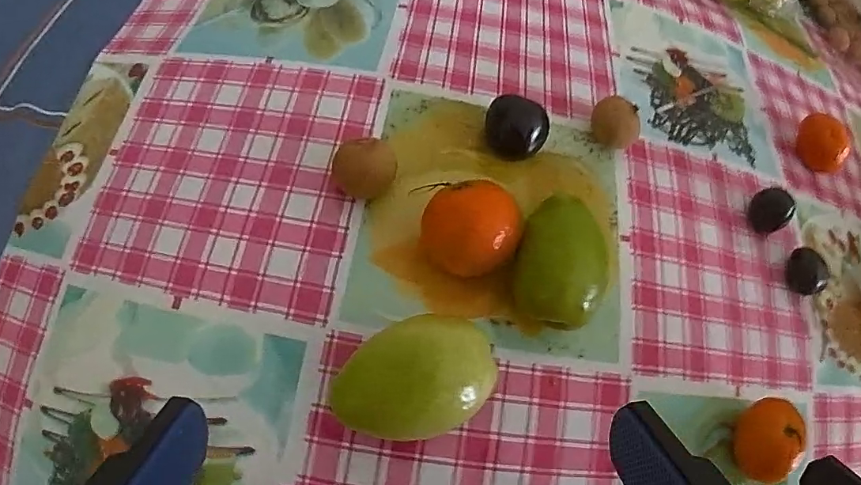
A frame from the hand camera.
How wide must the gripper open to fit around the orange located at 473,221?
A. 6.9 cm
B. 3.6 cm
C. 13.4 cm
B. 3.6 cm

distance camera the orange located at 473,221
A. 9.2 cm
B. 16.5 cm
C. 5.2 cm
B. 16.5 cm

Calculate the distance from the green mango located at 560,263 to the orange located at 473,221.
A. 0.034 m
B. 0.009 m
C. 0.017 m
A. 0.034 m

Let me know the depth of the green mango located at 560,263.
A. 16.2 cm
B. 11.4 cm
A. 16.2 cm

